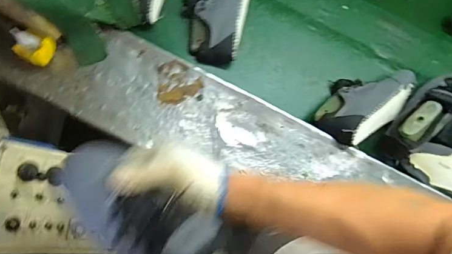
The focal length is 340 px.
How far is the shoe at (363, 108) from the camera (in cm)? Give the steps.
Edge pixels: (402, 70), (348, 146)
Real size parallel to the image plane ≈ 21.8 cm
Size in the image = √((402 - 348)² + (146 - 70)²) = 93 px
Depth = focal length × real size / size in the image = 340 × 21.8 / 93 = 79.7 cm
